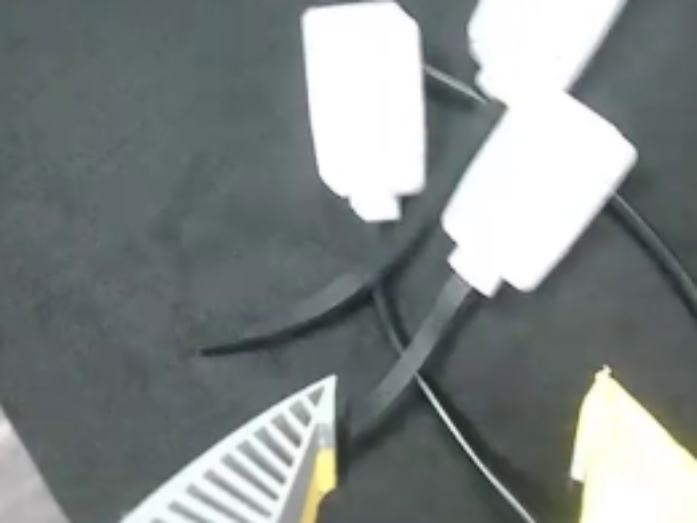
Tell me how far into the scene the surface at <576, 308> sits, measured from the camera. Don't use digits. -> twenty centimetres
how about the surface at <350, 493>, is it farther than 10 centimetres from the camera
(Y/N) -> Y
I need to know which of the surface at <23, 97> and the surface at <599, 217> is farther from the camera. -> the surface at <23, 97>
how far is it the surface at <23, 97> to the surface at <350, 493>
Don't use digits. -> seventeen centimetres
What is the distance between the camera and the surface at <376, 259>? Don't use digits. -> twenty-one centimetres
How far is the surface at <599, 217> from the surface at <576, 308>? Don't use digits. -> three centimetres
